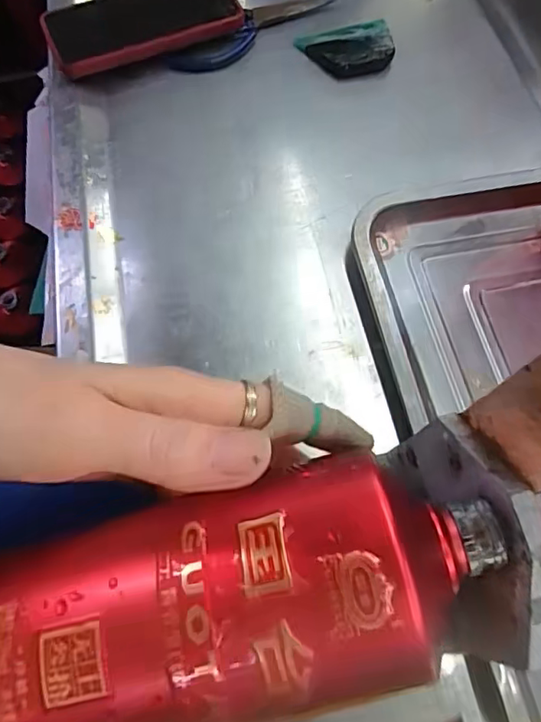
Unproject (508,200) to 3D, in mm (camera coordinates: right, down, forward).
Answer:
(182, -127, 401)

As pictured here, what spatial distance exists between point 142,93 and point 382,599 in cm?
43.0

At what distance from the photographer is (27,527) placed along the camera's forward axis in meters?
0.244

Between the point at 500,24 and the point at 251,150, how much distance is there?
37.7 cm

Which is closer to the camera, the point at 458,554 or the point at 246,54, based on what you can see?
the point at 458,554

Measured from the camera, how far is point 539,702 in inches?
11.94

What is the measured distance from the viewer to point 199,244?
1.289 feet

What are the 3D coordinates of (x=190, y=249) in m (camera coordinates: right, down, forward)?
(-0.058, -0.086, 0.391)

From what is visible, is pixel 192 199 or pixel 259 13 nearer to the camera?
pixel 192 199

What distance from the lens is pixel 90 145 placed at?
1.367 feet

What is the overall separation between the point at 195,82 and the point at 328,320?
25.3cm

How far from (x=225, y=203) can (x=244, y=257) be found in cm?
5.0

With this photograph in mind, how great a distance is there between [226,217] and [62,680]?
293 mm

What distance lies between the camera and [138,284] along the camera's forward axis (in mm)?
381

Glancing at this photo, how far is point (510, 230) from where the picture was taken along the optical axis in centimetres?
39.9

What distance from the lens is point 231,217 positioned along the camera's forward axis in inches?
15.67

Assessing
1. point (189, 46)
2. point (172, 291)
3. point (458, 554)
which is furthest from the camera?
point (189, 46)

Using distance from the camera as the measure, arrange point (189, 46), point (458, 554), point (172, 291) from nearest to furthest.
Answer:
point (458, 554) < point (172, 291) < point (189, 46)

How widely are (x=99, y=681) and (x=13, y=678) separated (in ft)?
0.098

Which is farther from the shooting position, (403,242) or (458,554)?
(403,242)

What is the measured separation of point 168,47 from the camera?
44.1cm

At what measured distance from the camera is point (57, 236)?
0.389 metres

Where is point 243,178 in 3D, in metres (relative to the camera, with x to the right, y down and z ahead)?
(-0.021, -0.147, 0.409)
